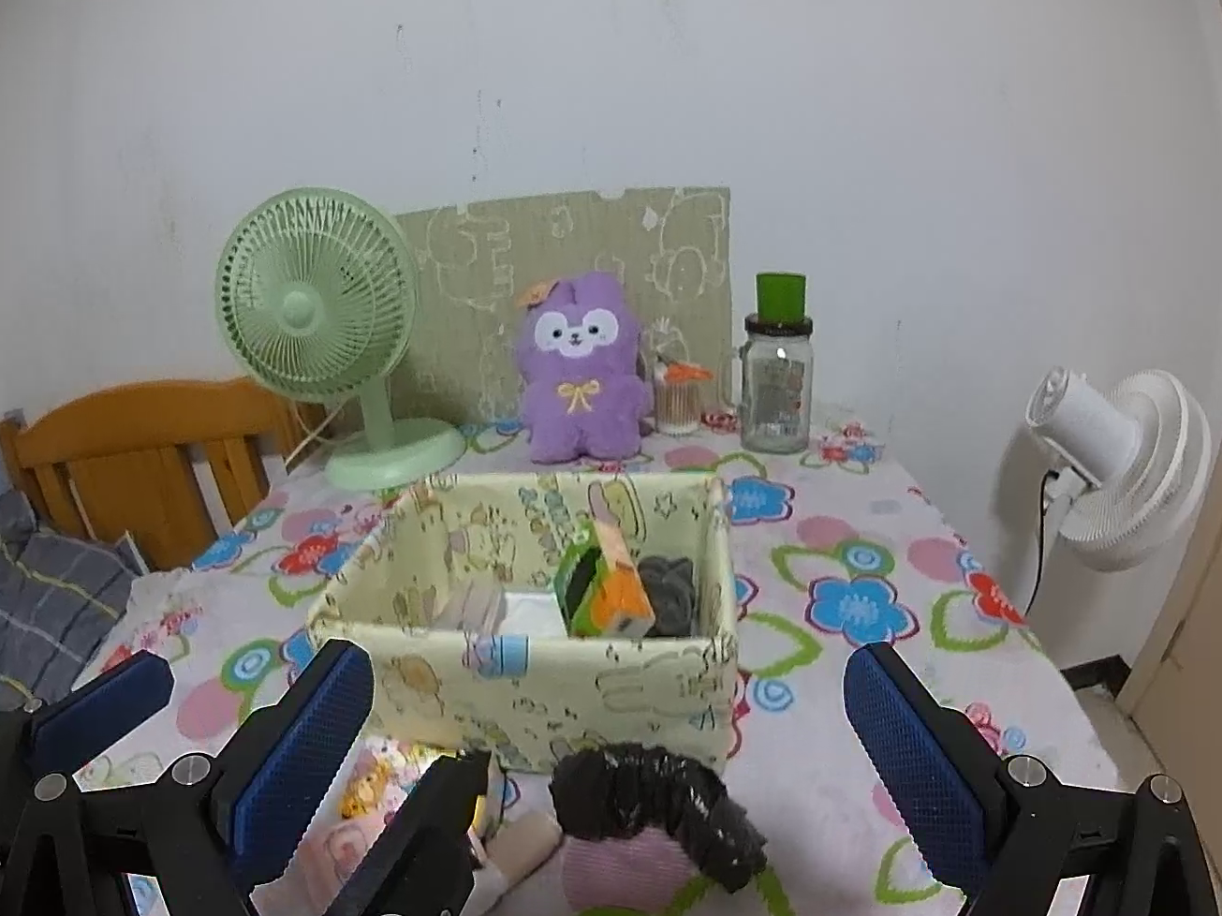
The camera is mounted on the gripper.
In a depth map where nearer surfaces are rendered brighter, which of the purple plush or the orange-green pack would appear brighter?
the orange-green pack
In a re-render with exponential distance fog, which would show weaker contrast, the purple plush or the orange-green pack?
the purple plush
